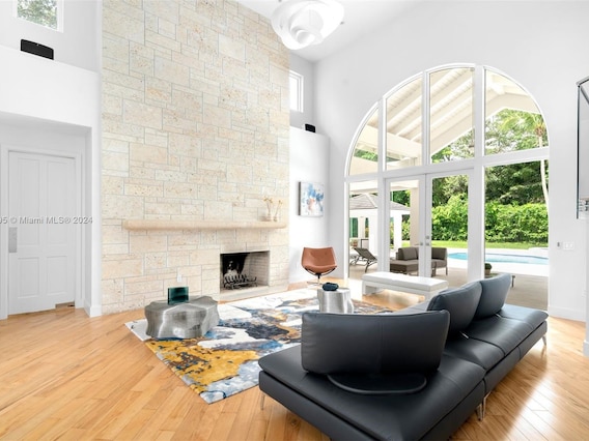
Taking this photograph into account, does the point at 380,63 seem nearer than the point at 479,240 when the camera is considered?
No

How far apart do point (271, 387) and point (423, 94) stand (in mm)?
5910

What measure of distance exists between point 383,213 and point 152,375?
525cm

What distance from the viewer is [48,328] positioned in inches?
157

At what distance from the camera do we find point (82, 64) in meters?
4.86

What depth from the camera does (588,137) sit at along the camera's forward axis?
3488 mm

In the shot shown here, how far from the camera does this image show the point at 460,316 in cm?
247

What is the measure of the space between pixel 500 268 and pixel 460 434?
4.04 metres

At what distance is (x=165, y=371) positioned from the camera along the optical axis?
2.86 meters

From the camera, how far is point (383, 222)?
22.5ft

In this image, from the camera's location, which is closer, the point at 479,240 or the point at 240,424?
the point at 240,424

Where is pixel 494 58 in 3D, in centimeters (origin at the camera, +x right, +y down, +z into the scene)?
(311, -253, 523)

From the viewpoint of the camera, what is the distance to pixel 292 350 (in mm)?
2233

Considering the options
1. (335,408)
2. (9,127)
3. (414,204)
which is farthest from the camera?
(414,204)

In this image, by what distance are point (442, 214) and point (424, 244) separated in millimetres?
632

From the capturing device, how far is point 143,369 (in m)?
2.90

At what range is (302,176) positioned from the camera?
7.22 metres

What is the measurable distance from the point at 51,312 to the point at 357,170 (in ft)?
19.7

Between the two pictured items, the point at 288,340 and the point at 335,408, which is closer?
the point at 335,408

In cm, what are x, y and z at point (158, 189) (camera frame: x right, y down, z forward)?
(-204, -46, 498)

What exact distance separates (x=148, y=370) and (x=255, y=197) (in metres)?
3.77

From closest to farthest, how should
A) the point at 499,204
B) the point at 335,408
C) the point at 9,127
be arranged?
the point at 335,408
the point at 9,127
the point at 499,204

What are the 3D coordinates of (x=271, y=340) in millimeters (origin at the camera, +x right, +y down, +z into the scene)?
(-248, 1270, 3543)
